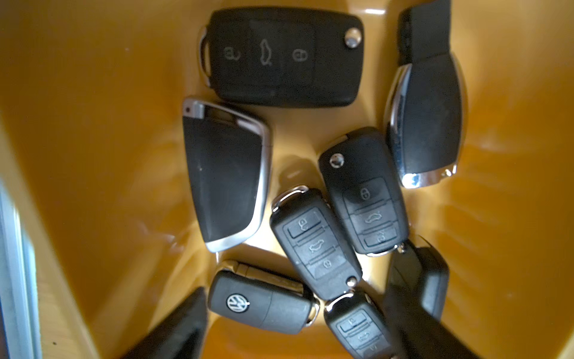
Compared with the jaws, the round logo is off to the left.
To point right at the long black car key near <285, 55>, I need to shift 0.1 in to the left and 3.7 in up.
In the end effector frame, the vertical misalignment between the approach axis and the round logo is 1.1 in down.
The along-axis distance from the fingertips to the long black car key near <285, 55> works out to 1.3 in.
